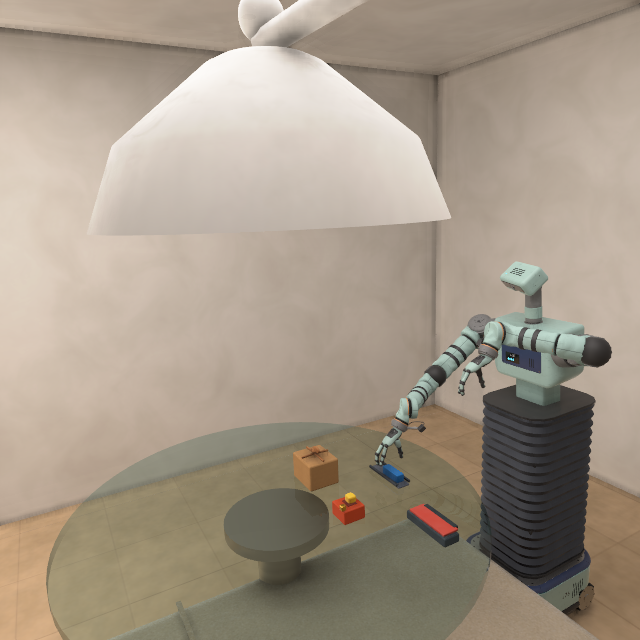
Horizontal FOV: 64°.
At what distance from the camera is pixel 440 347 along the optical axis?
14.286 ft

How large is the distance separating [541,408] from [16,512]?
2955 millimetres

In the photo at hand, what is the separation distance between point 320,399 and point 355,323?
2.117 feet

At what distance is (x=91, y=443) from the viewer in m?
3.156

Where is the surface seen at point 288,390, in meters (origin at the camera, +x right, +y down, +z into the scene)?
(-0.233, 0.521, 3.774)

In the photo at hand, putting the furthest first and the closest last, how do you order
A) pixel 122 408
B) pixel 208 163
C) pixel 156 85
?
pixel 122 408 > pixel 156 85 > pixel 208 163

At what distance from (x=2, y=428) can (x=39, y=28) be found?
216.9 cm

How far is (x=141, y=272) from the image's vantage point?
10.264 ft

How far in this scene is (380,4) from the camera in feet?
8.225

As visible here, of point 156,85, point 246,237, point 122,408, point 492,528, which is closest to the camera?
point 492,528

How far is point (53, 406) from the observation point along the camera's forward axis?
118.72 inches

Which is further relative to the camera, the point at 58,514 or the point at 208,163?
the point at 58,514

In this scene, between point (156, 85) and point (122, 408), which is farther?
point (122, 408)

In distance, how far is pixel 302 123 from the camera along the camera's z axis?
502mm

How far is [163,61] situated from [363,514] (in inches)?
107.73

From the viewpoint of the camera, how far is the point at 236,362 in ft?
11.597

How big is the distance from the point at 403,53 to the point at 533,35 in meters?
0.786

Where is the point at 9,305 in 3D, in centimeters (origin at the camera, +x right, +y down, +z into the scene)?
(-171.4, -8.0, 282.0)

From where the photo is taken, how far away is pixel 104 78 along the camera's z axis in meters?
2.857

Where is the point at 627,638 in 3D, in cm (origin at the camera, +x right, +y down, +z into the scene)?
(123.5, 128.0, 205.2)

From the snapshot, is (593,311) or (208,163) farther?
(593,311)

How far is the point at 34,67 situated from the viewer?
2692 mm

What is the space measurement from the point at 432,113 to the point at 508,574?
3348mm
